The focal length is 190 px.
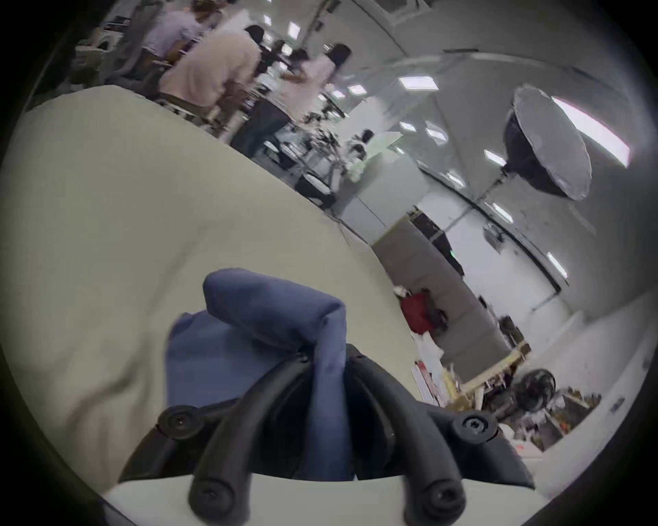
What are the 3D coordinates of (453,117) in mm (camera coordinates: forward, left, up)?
(4334, -4075, 4789)

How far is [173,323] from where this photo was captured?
0.574ft

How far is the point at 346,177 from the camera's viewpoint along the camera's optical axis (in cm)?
340.5

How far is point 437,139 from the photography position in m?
5.656

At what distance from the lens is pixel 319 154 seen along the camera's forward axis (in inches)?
139.08

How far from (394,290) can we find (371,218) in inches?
106.03

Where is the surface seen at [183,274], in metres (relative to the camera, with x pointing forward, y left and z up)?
(0.229, 0.208, -0.015)

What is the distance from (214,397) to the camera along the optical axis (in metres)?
0.142

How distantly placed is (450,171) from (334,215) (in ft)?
21.798

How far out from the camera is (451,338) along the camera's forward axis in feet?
2.746

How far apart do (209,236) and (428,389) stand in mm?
791

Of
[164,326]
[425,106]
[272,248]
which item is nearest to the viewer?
[164,326]

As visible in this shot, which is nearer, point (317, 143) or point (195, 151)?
point (195, 151)

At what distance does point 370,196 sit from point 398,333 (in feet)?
9.750

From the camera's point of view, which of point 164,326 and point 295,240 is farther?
point 295,240

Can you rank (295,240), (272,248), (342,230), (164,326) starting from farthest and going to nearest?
(342,230), (295,240), (272,248), (164,326)

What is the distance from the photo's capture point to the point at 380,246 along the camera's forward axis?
4.447 feet

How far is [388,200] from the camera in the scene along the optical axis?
10.892 feet

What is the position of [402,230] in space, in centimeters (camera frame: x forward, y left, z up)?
(127.3, -50.0, 23.0)

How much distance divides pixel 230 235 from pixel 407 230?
1.152 metres

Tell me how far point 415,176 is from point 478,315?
3020 millimetres

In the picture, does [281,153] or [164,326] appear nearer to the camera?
[164,326]

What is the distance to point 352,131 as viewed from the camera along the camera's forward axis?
4.764m
